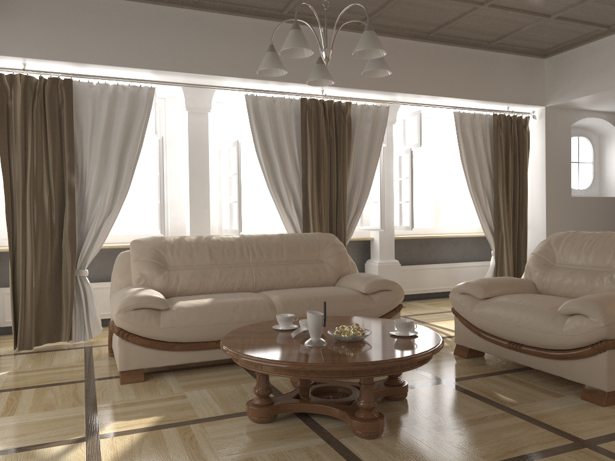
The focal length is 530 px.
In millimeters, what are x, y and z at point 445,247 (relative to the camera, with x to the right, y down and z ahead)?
(1760, 211, 6800)

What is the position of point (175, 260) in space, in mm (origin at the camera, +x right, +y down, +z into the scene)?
(-1000, 229, 4023)

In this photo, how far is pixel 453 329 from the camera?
4803 mm

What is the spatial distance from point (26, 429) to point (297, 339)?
140cm

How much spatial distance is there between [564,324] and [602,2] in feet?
10.8

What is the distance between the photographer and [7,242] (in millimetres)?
4989

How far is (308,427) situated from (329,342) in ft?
1.37

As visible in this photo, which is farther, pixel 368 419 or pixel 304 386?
pixel 304 386

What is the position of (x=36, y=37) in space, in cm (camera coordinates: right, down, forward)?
(-212, -151, 417)

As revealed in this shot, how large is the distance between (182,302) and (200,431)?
1.16 meters

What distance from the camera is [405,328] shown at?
109 inches

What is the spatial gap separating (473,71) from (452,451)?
460 centimetres

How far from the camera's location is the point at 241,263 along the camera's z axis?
4.21 metres

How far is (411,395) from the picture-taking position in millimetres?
3032

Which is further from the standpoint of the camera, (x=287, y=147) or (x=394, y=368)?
(x=287, y=147)

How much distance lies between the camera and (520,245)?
20.5 feet

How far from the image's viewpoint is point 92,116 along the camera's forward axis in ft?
14.7

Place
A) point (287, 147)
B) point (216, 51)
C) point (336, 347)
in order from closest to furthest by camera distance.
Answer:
point (336, 347) → point (216, 51) → point (287, 147)

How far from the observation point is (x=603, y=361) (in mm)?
2807

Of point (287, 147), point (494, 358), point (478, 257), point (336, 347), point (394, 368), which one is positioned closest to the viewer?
point (394, 368)

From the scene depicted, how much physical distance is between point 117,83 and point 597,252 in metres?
3.95

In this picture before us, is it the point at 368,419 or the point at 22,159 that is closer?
the point at 368,419

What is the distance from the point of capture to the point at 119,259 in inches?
161
